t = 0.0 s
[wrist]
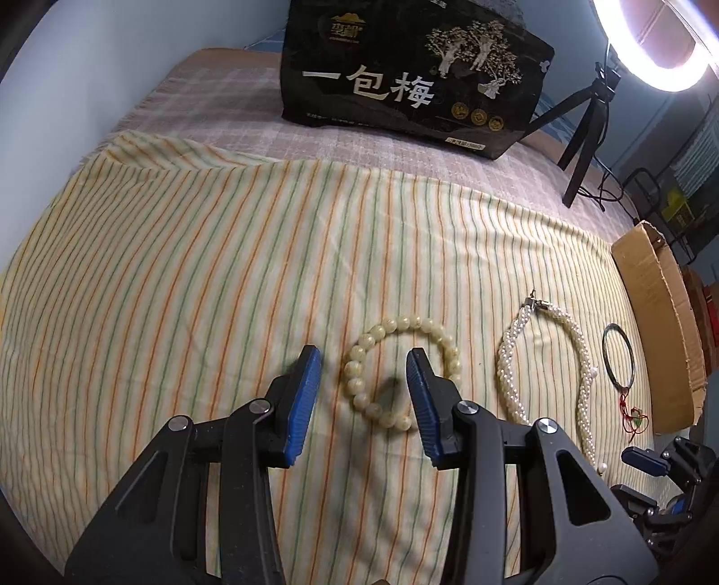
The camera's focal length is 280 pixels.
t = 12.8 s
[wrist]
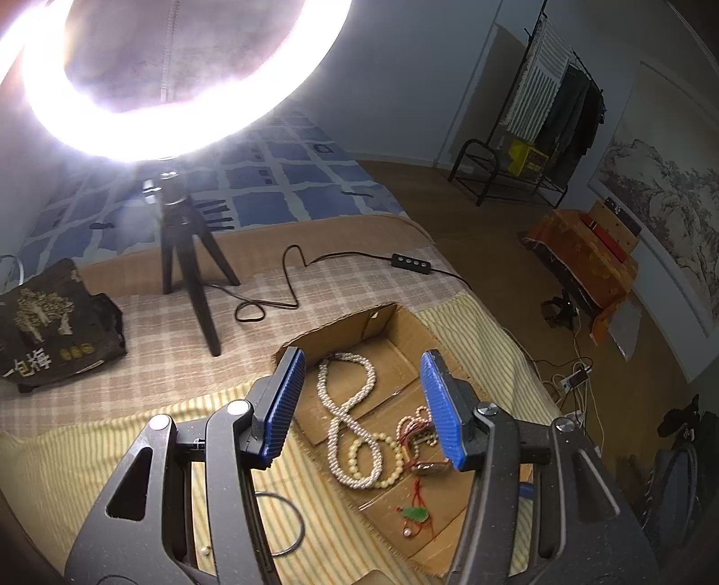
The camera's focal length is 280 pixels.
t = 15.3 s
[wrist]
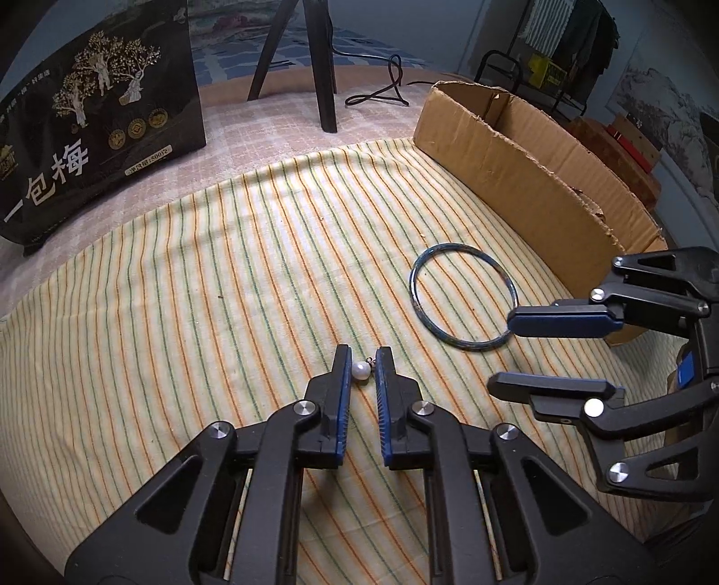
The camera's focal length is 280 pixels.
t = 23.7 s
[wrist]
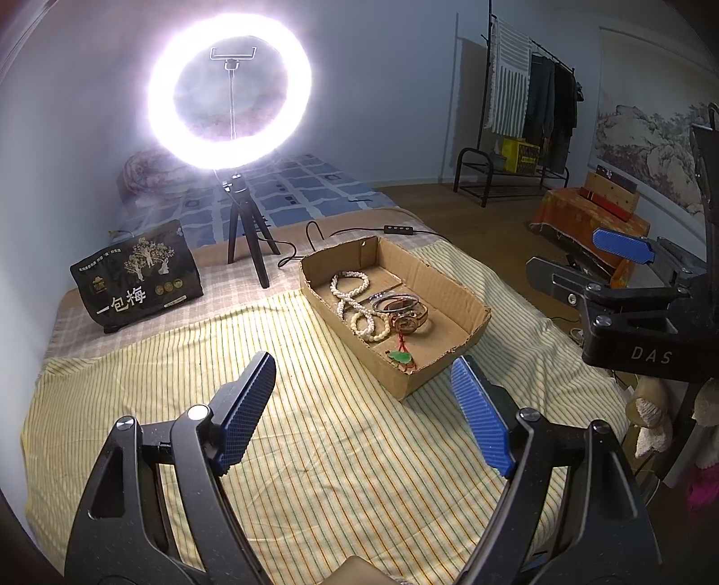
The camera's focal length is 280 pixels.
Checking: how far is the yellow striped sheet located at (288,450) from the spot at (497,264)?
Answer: 48 inches.
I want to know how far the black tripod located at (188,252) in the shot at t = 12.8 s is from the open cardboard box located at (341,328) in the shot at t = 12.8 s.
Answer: 7 inches.
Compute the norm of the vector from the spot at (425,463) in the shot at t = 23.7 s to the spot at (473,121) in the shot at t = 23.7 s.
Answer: 99 inches.
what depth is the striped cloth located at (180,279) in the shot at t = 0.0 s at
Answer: 5 inches.
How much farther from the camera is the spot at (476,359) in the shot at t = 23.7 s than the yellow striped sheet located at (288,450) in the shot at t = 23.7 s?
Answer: 4 inches.
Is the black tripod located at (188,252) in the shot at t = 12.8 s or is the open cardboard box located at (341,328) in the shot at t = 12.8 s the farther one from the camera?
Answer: The open cardboard box.
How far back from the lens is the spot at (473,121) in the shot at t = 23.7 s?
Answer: 77 inches.
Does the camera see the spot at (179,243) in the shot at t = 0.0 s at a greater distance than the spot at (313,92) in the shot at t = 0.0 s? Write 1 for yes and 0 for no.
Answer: 0
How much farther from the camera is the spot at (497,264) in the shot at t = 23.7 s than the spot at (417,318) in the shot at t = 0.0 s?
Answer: 42 inches.
